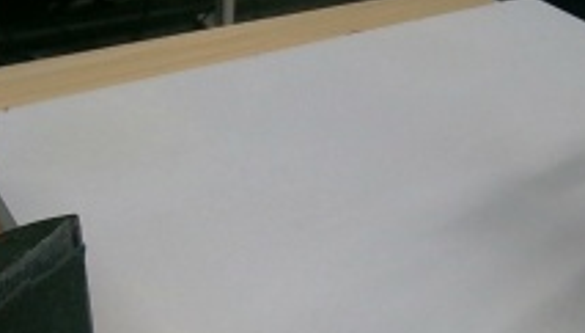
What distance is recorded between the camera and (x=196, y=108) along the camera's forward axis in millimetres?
437

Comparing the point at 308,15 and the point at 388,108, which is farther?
the point at 308,15

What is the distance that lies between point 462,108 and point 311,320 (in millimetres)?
256

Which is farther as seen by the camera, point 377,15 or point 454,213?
point 377,15

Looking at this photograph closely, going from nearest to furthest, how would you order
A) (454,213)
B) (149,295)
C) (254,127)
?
(149,295) → (454,213) → (254,127)

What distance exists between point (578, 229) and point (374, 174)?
5.36 inches

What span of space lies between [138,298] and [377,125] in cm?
22.6

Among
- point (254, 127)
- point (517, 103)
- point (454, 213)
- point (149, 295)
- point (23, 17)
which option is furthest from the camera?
point (23, 17)

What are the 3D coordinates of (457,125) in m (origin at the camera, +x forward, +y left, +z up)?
(0.459, -0.129, 0.032)

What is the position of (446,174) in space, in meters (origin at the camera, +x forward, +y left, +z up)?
(0.405, -0.106, -0.006)

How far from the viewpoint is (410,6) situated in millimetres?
702

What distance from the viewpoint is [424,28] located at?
23.42 inches

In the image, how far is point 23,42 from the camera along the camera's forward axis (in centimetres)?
186.3

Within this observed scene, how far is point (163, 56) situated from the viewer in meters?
0.542

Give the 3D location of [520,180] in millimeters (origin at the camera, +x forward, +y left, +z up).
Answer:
(408, -160, -10)

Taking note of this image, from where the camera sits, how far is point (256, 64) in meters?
0.499

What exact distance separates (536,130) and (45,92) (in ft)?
1.264

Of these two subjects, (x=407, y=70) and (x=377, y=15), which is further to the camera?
(x=377, y=15)

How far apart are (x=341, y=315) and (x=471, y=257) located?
9.3 centimetres

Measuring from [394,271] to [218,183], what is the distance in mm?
122

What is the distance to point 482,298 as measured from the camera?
0.317 metres

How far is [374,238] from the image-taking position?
0.347 m

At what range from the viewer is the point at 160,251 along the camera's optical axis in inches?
12.66
